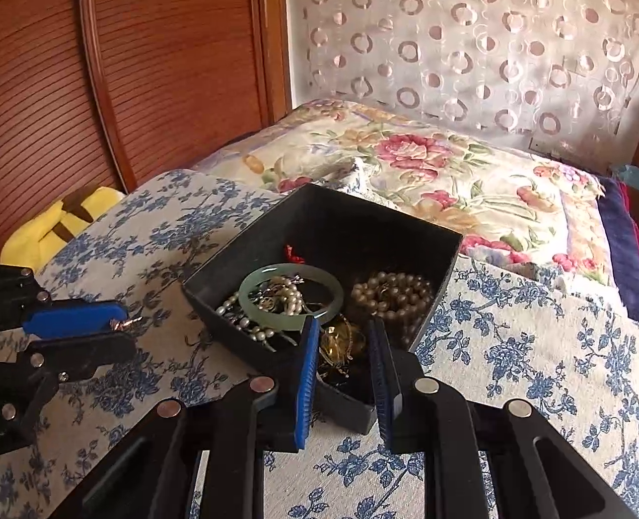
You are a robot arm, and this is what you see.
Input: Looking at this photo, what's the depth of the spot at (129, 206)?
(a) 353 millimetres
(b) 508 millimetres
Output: a
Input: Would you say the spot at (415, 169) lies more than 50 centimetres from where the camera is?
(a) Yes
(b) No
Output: a
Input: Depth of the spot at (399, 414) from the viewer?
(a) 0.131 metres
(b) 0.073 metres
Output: b
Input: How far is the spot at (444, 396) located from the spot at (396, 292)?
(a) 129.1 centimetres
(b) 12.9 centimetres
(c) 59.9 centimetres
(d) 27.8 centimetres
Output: b
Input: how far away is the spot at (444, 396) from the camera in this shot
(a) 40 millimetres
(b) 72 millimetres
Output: b
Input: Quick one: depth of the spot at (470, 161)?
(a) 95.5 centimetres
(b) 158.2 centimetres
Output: a
